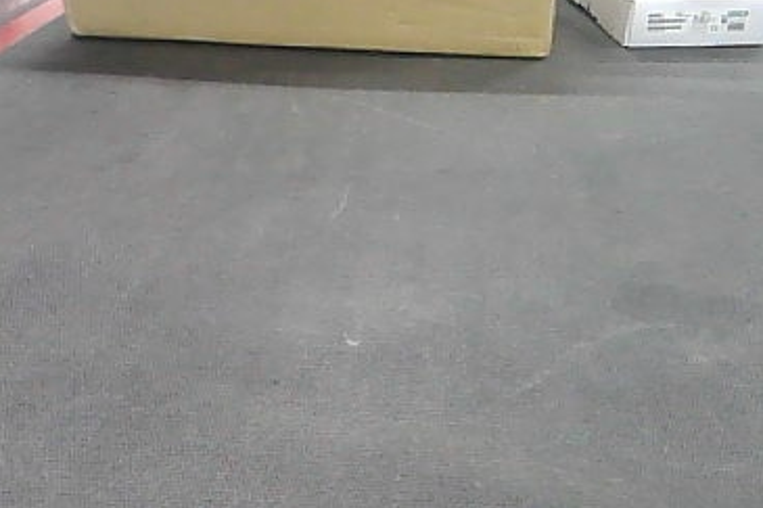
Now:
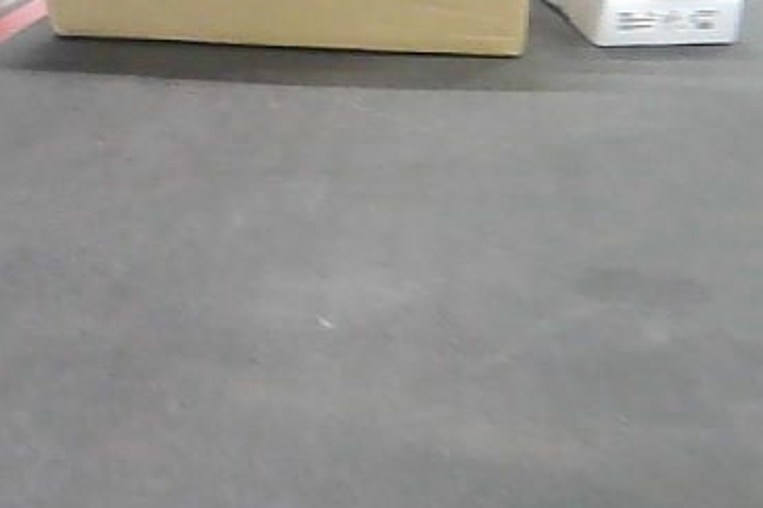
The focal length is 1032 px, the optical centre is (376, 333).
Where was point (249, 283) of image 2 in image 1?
[271, 298]
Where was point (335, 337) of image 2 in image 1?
[361, 358]
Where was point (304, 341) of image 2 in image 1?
[329, 362]
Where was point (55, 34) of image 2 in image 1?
[72, 34]
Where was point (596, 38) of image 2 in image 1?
[625, 39]
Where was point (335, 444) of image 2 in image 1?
[363, 476]
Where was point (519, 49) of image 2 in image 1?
[546, 50]
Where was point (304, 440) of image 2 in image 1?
[330, 471]
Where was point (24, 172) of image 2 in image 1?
[38, 178]
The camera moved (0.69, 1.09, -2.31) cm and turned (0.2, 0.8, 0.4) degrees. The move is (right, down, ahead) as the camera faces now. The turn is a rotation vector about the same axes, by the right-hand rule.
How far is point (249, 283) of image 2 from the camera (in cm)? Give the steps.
Same point in image 1: (271, 298)
Lens distortion: small
Corrected for the turn = (271, 298) rotated by (-0.2, -0.8, -0.4) degrees = (256, 302)
Shift in y = 302 − 283 = 19 px
Pixels from centre = 302 − 333 = -31 px
Depth = (focal length × move down − pixels from centre × move ahead) / shift = (1032 × 1.09 − (-31) × (-2.31)) / 19 = (1124.88 − 71.61) / 19 = 1053.27 / 19 = 55.4 cm
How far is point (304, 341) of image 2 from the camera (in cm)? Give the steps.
Same point in image 1: (329, 362)
Lens distortion: small
Corrected for the turn = (329, 362) rotated by (-0.2, -0.8, -0.4) degrees = (315, 366)
Shift in y = 366 − 341 = 25 px
Pixels from centre = 366 − 333 = 33 px
Depth = (focal length × move down − pixels from centre × move ahead) / shift = (1032 × 1.09 − 33 × (-2.31)) / 25 = (1124.88 − (-76.23)) / 25 = 1201.11 / 25 = 48.0 cm
